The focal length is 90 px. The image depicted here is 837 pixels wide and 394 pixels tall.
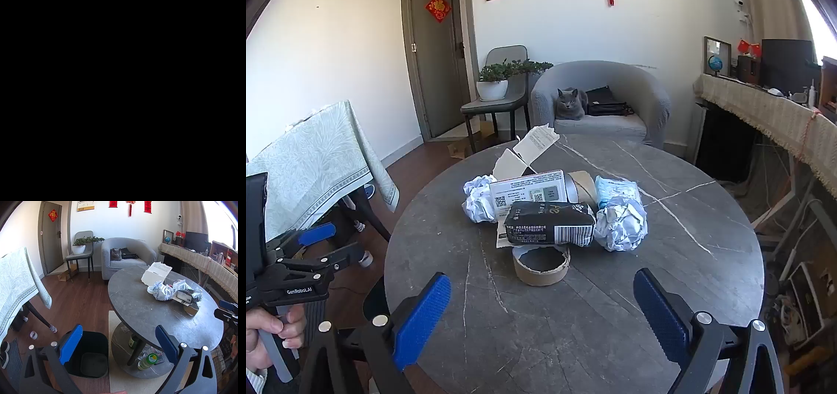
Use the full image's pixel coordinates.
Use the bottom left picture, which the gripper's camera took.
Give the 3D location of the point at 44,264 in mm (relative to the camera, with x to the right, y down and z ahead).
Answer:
(-1750, -825, 1528)

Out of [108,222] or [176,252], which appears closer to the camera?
[176,252]

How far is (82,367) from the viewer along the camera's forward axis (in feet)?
1.448

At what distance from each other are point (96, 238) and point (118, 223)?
49.4cm

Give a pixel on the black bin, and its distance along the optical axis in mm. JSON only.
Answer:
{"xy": [89, 355], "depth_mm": 523}

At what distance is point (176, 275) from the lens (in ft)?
1.341

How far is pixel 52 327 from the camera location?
60.0cm

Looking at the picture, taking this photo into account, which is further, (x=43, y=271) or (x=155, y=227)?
(x=43, y=271)

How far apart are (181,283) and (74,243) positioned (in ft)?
4.943

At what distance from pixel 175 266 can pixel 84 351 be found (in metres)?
1.864

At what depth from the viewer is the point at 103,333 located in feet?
2.280

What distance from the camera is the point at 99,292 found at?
1144mm

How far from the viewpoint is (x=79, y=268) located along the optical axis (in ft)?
5.370

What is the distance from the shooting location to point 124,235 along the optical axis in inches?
52.34

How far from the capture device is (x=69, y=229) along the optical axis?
3.715ft

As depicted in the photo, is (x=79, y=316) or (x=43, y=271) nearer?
(x=79, y=316)

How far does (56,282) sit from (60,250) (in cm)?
139.8

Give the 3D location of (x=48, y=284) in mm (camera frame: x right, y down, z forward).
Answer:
(-1263, -266, 1301)
